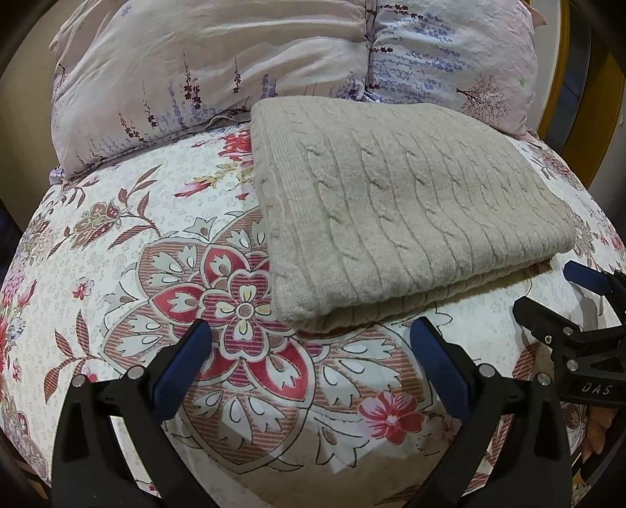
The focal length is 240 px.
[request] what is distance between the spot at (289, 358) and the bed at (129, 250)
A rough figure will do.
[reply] 15 cm
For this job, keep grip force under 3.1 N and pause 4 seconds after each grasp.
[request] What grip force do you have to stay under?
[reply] 3.1 N
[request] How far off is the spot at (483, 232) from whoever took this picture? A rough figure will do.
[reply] 11 cm
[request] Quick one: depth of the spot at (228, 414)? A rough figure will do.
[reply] 9 cm
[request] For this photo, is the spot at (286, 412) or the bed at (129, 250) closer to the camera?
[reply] The spot at (286, 412)
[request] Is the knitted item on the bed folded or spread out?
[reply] It is folded.
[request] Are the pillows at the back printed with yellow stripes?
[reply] No, the pillows at the back have a print of plants and flowers, not yellow stripes.
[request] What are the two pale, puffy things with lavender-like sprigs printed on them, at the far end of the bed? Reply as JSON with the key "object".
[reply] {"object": "pillows"}
